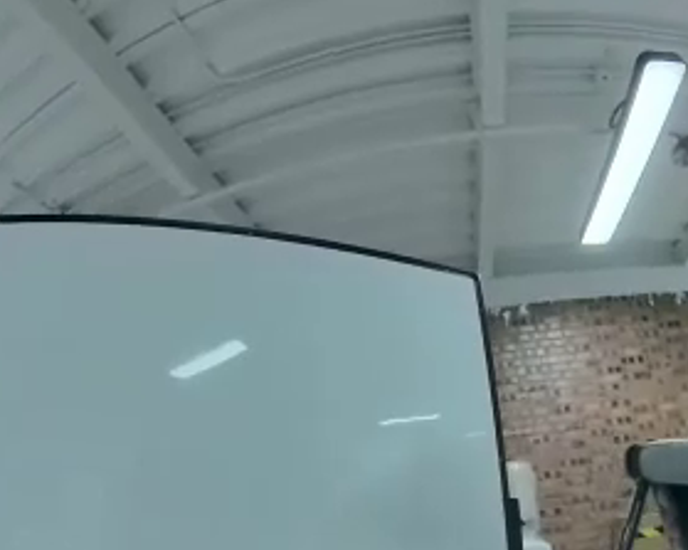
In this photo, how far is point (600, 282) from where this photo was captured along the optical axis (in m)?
2.427

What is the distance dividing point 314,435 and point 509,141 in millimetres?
1913

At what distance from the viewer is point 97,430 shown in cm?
50.7

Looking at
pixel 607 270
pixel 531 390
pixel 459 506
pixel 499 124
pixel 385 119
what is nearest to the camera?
pixel 459 506

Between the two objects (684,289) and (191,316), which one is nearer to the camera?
(191,316)

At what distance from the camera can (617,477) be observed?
1685mm

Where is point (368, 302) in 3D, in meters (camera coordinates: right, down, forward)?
(0.051, 0.055, 0.783)

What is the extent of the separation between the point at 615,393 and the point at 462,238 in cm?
150.1

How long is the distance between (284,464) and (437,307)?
483 millimetres

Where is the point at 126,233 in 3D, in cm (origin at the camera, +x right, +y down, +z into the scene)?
(-41.6, -10.0, 70.9)

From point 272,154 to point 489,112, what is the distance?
42.51 inches

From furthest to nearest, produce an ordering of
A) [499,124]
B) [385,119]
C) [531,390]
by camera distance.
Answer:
[531,390] → [385,119] → [499,124]

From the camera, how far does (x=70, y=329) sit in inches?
22.91

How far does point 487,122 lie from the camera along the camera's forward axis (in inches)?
64.86

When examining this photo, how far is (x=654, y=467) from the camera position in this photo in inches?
6.63

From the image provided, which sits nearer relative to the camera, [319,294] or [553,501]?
[319,294]

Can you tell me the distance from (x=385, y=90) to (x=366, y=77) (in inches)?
4.28

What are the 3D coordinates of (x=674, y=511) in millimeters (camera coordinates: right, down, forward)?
(235, 148, 164)

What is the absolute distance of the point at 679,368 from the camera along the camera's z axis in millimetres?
1928

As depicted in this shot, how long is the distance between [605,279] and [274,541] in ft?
9.339

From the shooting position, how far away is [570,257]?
263.5cm

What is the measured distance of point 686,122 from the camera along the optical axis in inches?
61.78

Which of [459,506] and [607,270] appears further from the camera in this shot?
[607,270]
